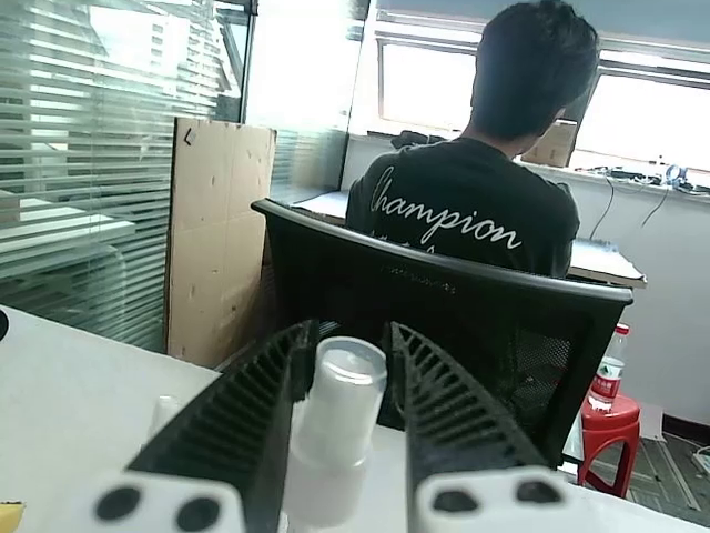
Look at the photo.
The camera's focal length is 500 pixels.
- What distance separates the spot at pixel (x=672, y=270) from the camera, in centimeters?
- 192.8 centimeters
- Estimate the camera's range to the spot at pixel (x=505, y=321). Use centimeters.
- 58.2 centimeters
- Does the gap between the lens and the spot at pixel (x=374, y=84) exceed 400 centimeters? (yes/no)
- no
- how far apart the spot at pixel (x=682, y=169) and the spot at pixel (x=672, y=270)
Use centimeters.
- 38.3 centimeters
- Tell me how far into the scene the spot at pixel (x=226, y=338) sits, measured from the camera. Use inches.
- 59.6 inches
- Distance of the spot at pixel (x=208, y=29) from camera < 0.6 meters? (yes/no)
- no
